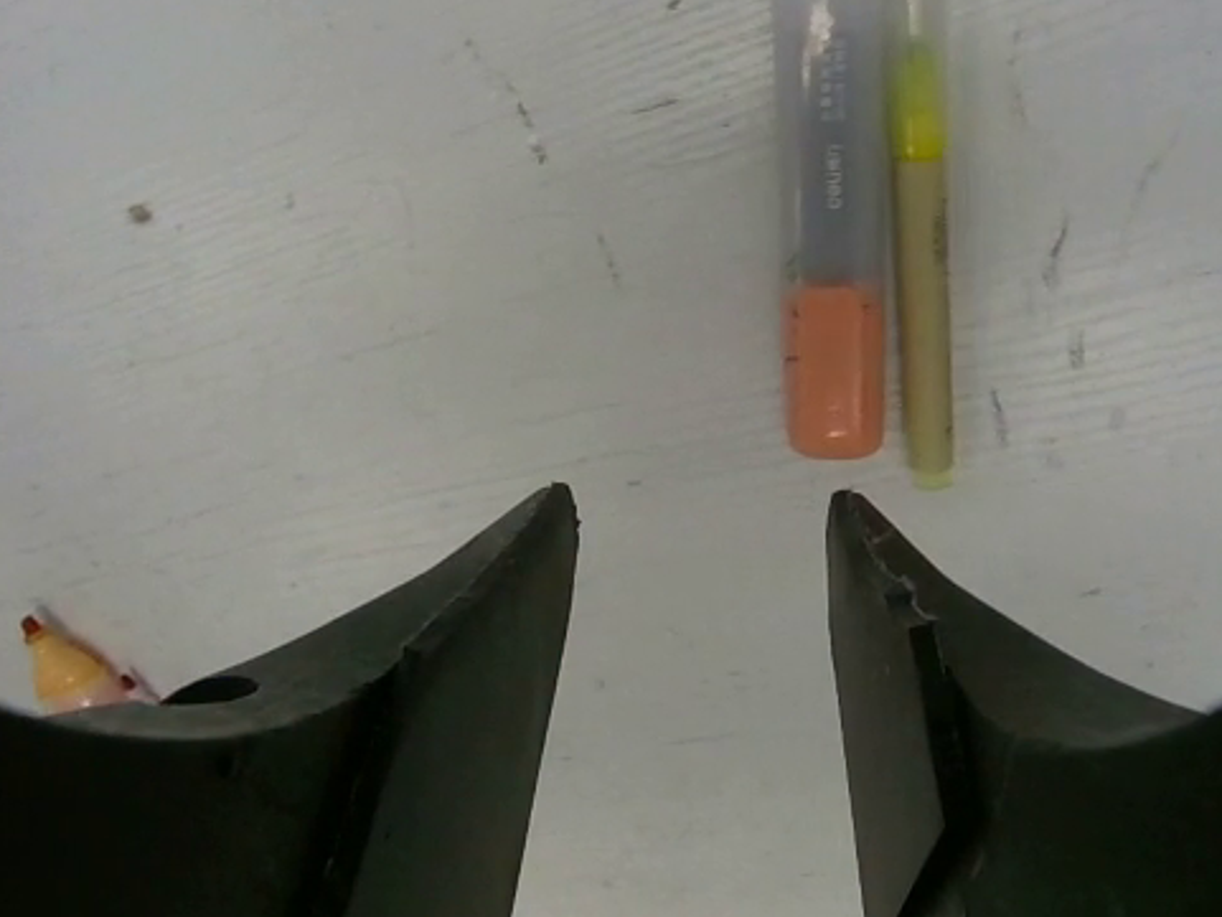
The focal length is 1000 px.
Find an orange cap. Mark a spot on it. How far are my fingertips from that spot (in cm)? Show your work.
Where the fingertips would meet: pixel (697, 517), depth: about 14.9 cm
Orange cap: pixel (832, 326), depth: about 23.0 cm
Ahead = object depth - fingertip depth = 23.0 - 14.9 = 8.1 cm
Right of the fingertips: about 2.8 cm
Down from the fingertips: about -3.5 cm
Total distance = sqrt(ahead^2 + right^2 + down^2) = sqrt(8.1^2 + 2.8^2 + (-3.5)^2) = 9.3 cm
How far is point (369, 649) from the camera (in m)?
0.088
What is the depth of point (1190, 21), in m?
0.209
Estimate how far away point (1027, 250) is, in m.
0.232
